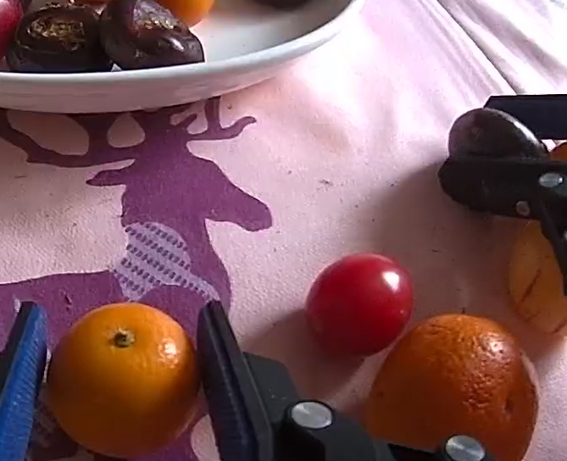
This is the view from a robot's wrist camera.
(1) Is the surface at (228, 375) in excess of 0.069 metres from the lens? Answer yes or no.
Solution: yes
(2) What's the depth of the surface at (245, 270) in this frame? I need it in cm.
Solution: Roughly 16.0 centimetres.
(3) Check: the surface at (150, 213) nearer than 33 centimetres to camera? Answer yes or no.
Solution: yes
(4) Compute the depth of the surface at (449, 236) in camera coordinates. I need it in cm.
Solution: Estimated at 18.6 centimetres.
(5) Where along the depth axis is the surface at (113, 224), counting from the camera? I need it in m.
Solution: Somewhere near 0.160 metres.
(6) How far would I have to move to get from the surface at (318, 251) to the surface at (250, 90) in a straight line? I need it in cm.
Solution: Around 8.0 centimetres.
